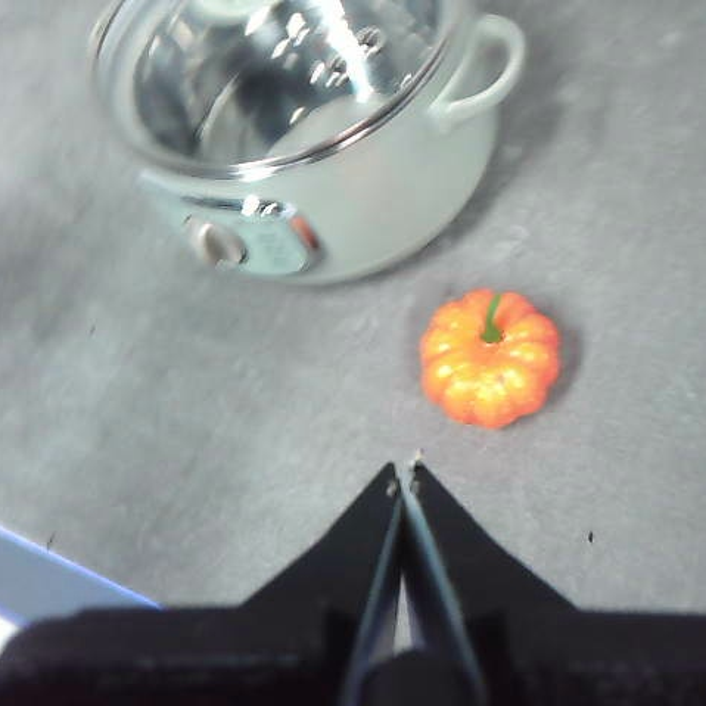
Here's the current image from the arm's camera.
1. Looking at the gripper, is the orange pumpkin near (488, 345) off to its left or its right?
right
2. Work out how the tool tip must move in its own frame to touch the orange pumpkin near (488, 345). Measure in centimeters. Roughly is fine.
right by 5, then down by 6, then forward by 24
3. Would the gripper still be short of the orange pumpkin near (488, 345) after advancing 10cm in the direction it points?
Yes
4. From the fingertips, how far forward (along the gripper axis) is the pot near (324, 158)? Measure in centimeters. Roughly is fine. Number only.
25
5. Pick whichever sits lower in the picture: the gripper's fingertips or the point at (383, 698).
The point at (383, 698)
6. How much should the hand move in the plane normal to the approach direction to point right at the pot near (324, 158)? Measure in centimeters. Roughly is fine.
left by 4, then up by 4
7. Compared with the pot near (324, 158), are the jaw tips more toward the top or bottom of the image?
Bottom
